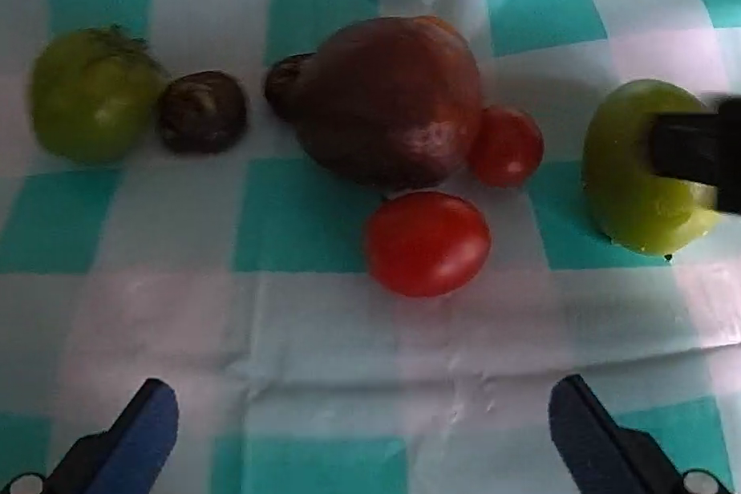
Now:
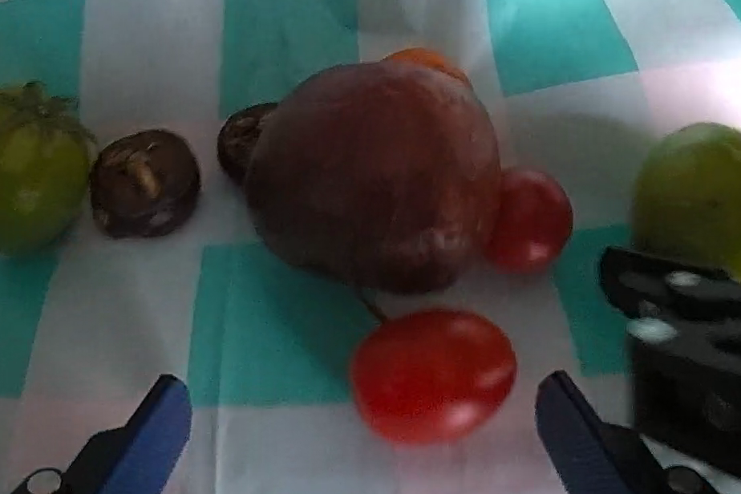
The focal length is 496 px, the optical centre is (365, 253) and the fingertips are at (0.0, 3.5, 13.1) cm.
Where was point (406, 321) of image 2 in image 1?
[405, 199]
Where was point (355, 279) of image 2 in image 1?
[369, 180]
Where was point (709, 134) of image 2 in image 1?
[648, 88]
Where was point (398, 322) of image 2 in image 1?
[400, 200]
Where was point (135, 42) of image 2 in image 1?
[196, 1]
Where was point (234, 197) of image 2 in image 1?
[276, 124]
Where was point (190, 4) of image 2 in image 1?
out of view
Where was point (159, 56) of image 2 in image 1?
[216, 13]
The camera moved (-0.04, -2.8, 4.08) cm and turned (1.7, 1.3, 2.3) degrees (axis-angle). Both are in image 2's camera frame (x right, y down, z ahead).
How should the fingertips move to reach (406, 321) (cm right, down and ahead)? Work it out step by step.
Match in image 1: (405, 199)
Lens distortion: small
With the camera's turn undone = (405, 199) rotated by (-1.7, -1.3, -2.3) degrees = (392, 213)
Parallax in y = 213 - 321 = -108 px
Pixels from centre = 213 - 253 = -40 px
Depth = (focal length · move down - pixels from centre · move ahead) / parallax = (496 · (-2.8) - (-40) · 4.08) / (-108) = (-1388.8 - (-163.2)) / (-108) = -1225.6 / (-108) = 11.3 cm
Right of the camera = (x - centre x) · depth / focal length = (406 - 365) · 11.3 / 496 = 0.9 cm
Down from the camera = (y - centre y) · depth / focal length = (321 - 253) · 11.3 / 496 = 1.5 cm
Offset = (right, down, depth) - fingertips = (0.9, 1.5, 11.3) - (0.0, 3.5, 13.1) = (0.9, -2.0, -1.8) cm
Would closing now pinch that exact spot? no
